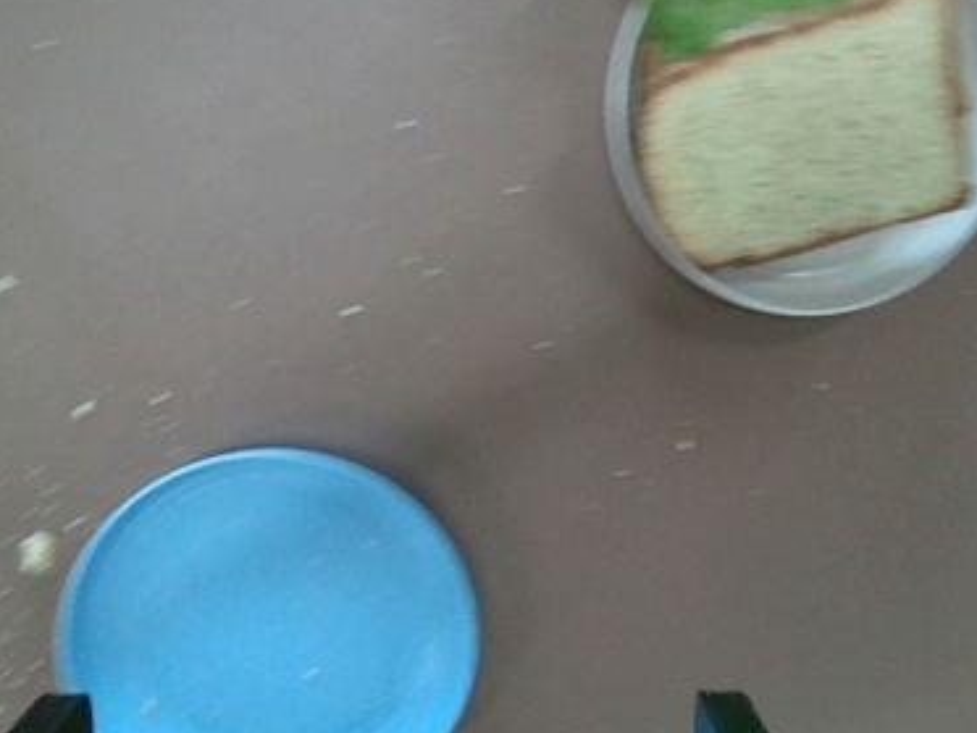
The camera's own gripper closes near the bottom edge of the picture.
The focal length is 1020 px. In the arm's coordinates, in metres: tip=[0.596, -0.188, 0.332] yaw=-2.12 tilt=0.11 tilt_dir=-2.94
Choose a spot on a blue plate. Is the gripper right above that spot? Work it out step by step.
Blue plate: pixel (271, 618)
Spot straight below the gripper: (388, 339)
Gap right in the image ≈ -0.062 m
Gap up in the image ≈ -0.138 m
Image right, in the arm's axes = (cos(yaw), sin(yaw)) = (cos(-2.12), sin(-2.12)) = (-0.522, -0.853)
Image up, in the arm's axes = (-sin(yaw), cos(yaw)) = (0.853, -0.522)
Move = gap right × image right + gap up × image up = -0.062 × (-0.522, -0.853) + (-0.138) × (0.853, -0.522) = (-0.085, 0.125) m
New position = tip + move = (0.596, -0.188) + (-0.085, 0.125) = (0.511, -0.063) m
Distance to move = √((-0.085)² + 0.125²) = 0.151 m
Lined up (within 0.02 m)? 0.151 ≥ 0.02, so no
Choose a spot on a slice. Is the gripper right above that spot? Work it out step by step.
Slice: pixel (812, 132)
Spot straight below the gripper: (388, 339)
Gap right in the image ≈ 0.192 m
Gap up in the image ≈ 0.095 m
Image right, in the arm's axes = (cos(yaw), sin(yaw)) = (cos(-2.12), sin(-2.12)) = (-0.522, -0.853)
Image up, in the arm's axes = (-sin(yaw), cos(yaw)) = (0.853, -0.522)
Move = gap right × image right + gap up × image up = 0.192 × (-0.522, -0.853) + 0.095 × (0.853, -0.522) = (-0.019, -0.213) m
New position = tip + move = (0.596, -0.188) + (-0.019, -0.213) = (0.577, -0.401) m
Distance to move = √((-0.019)² + (-0.213)²) = 0.214 m
Lined up (within 0.02 m)? 0.214 ≥ 0.02, so no
